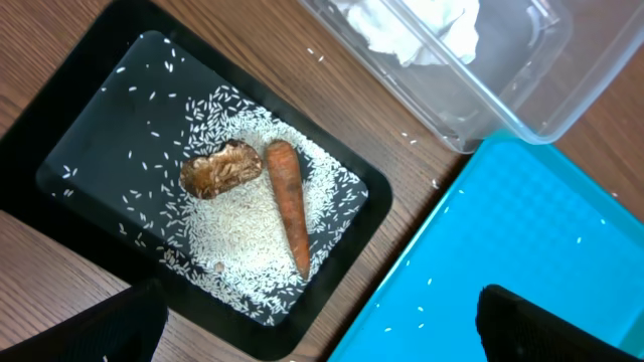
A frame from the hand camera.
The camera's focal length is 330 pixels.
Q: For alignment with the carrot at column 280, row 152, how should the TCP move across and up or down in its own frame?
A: 3.5 cm left; 2.6 cm down
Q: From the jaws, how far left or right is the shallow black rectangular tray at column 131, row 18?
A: 15.2 cm left
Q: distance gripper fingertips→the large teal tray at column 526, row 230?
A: Around 33.4 cm
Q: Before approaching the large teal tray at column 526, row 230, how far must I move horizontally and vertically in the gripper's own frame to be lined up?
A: 21.8 cm right; 12.7 cm down
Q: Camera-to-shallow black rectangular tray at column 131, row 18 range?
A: Around 25.7 cm
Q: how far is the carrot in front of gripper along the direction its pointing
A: Around 18.5 cm
